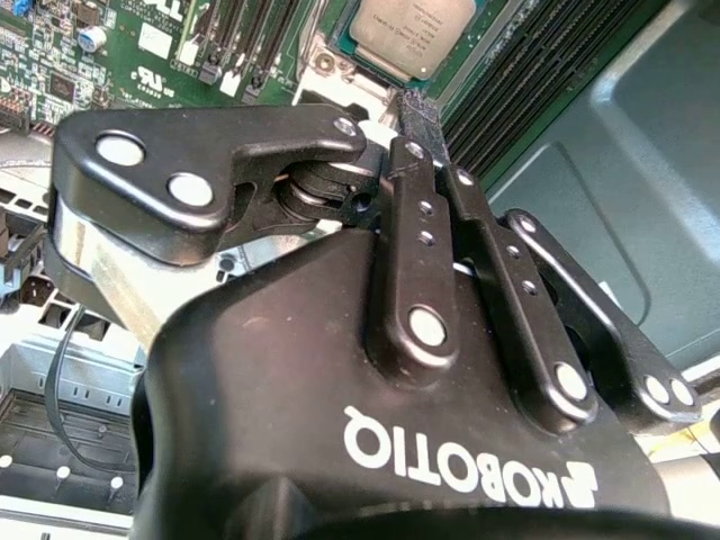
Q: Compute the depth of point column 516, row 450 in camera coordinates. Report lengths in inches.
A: Roughly 2.4 inches
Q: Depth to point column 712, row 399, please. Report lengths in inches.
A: Roughly 4.9 inches
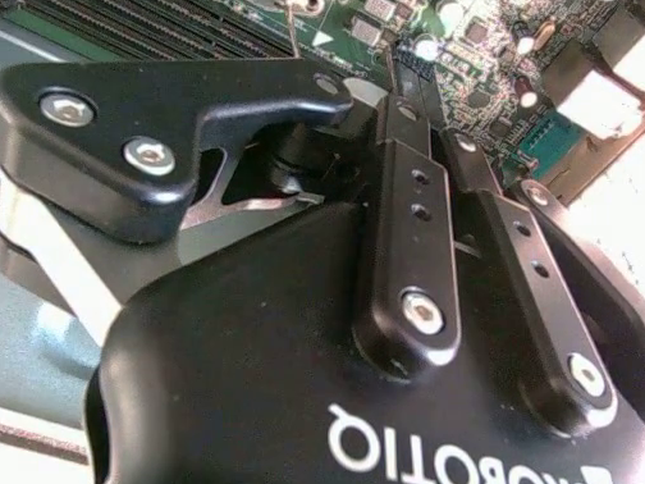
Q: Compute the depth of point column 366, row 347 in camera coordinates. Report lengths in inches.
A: Roughly 2.5 inches
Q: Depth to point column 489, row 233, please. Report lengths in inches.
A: Roughly 3.5 inches
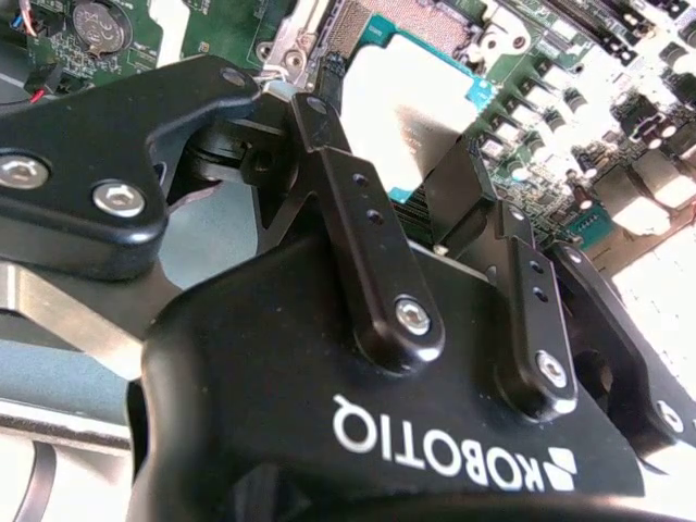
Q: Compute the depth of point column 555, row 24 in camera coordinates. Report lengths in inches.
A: Roughly 7.0 inches
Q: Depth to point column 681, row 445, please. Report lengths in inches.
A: Roughly 3.0 inches
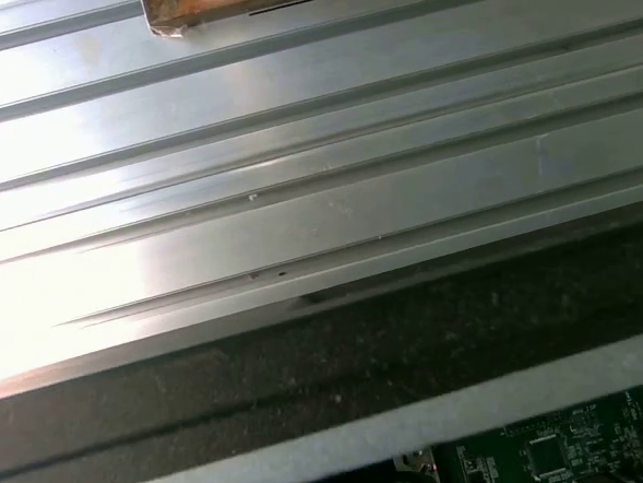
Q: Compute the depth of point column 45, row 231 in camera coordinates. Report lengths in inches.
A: Roughly 8.8 inches
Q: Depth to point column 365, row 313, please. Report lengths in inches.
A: Roughly 1.9 inches
